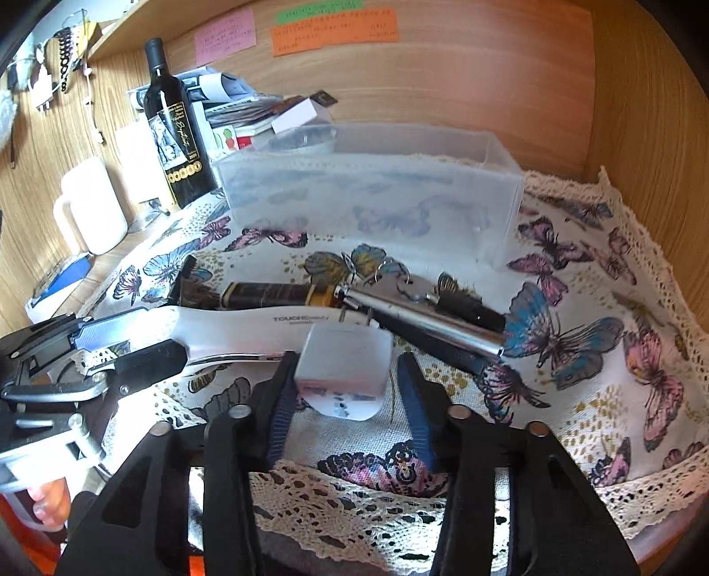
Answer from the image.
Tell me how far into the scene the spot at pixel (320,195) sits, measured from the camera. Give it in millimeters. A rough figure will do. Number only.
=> 205
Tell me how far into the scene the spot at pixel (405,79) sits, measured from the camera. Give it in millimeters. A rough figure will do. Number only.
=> 310
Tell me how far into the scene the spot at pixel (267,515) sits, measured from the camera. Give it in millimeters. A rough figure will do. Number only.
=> 83
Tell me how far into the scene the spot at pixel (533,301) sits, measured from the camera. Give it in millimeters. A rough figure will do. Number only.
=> 157
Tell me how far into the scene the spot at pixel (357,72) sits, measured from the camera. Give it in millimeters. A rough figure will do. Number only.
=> 320
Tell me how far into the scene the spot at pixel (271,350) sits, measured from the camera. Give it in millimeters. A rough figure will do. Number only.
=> 132
